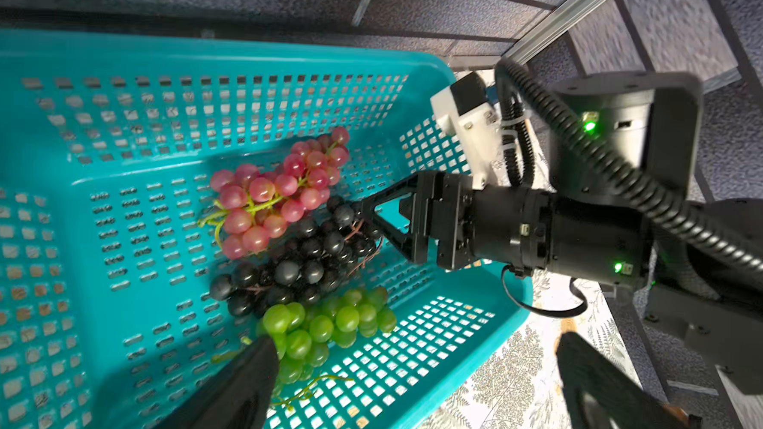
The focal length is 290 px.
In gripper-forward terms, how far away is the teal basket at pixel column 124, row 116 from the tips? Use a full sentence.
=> The forward offset of the teal basket at pixel column 124, row 116 from the gripper's fingertips along the approach axis is 123 mm.
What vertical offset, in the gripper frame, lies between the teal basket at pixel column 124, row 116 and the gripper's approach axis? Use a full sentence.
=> From the hand camera's perspective, the teal basket at pixel column 124, row 116 is offset from the gripper centerline by 39 mm up.
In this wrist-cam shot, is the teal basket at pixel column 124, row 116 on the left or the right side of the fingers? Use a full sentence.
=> The lateral correction needed for the teal basket at pixel column 124, row 116 is to the left.
